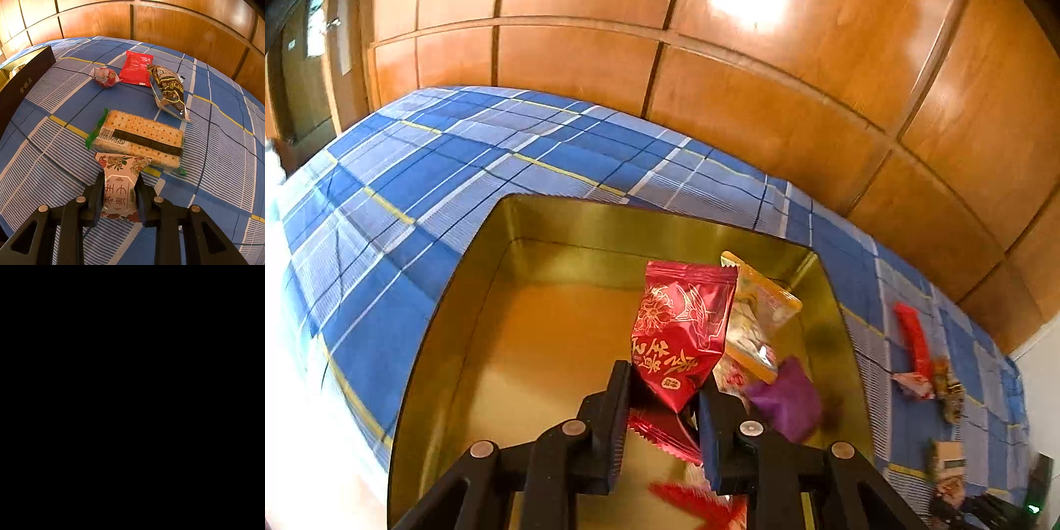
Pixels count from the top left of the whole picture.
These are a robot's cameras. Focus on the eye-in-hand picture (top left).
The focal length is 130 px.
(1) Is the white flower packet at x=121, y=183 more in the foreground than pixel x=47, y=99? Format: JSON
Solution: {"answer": true}
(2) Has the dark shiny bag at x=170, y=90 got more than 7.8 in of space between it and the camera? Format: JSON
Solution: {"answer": false}
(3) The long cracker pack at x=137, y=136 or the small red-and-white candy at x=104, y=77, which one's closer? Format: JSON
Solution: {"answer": "long cracker pack"}
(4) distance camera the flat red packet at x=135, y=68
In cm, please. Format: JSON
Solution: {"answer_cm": 20.9}
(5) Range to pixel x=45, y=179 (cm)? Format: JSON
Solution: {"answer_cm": 10.5}
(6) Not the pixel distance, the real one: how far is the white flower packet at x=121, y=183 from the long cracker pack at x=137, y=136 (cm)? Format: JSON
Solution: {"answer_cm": 5.2}
